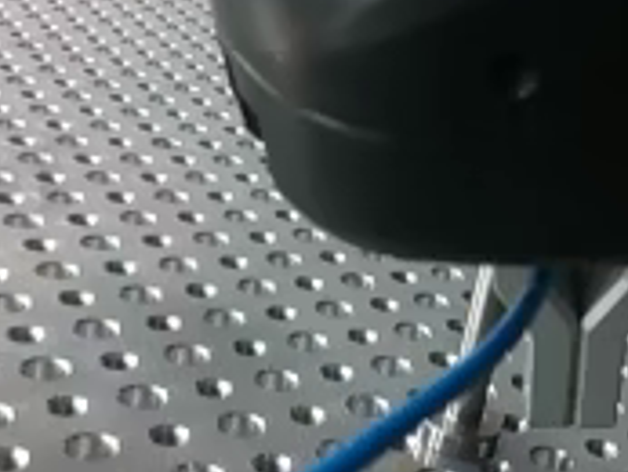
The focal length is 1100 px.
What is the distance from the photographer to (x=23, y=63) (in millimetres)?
414

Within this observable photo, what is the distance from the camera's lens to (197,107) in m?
0.40

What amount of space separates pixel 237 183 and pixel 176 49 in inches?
5.76

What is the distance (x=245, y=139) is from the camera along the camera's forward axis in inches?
14.97

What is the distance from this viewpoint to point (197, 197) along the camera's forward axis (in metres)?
0.32

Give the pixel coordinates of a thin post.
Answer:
[473,404]

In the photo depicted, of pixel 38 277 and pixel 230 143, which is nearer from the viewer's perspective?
pixel 38 277

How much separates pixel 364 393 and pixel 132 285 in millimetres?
65

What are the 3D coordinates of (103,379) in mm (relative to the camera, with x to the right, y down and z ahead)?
(-41, 29, 226)

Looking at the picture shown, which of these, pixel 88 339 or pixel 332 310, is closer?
pixel 88 339

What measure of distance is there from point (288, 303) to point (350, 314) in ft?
0.05

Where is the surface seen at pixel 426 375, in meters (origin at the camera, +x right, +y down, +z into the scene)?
(0.025, 0.031, 0.246)

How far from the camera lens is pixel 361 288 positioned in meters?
0.28

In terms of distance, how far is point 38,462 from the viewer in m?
0.20

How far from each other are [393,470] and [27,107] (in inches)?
8.22

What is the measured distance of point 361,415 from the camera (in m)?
0.23

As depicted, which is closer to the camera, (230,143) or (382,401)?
(382,401)

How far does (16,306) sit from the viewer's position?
253 mm
